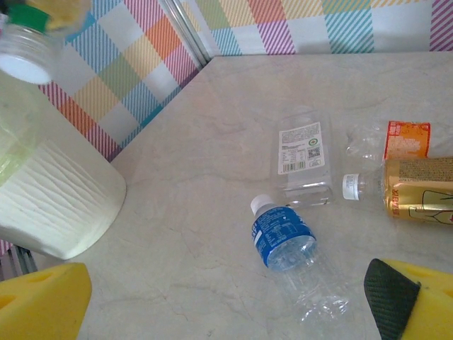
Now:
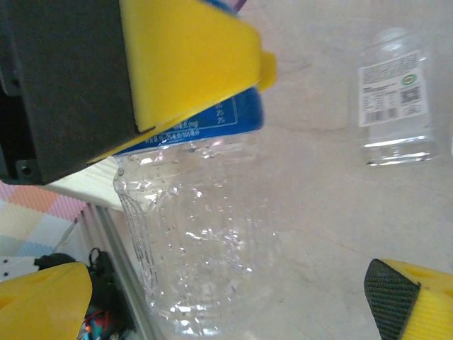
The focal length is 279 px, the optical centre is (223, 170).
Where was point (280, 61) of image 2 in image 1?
[221, 124]
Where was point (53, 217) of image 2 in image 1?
out of view
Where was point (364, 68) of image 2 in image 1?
[283, 131]
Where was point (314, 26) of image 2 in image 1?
[249, 100]
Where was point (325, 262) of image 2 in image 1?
[250, 292]
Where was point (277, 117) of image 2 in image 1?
[215, 168]
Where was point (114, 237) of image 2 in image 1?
hidden
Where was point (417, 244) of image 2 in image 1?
[322, 271]
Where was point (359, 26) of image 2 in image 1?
[283, 104]
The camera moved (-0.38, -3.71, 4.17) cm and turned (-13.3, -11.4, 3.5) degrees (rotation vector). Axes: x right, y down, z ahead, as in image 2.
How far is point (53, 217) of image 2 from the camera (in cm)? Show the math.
Same point in image 1: out of view, so can't triangulate
Depth ≈ 71.6 cm
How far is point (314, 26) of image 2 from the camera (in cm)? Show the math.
Same point in image 1: (249, 100)
Lens distortion: small
Without the rotation = (249, 100) rotated by (13.3, 11.4, -3.5) degrees = (305, 17)
Disparity in x = 305 - 314 = -9 px, too small to triangulate
Depth ≈ 48.7 cm
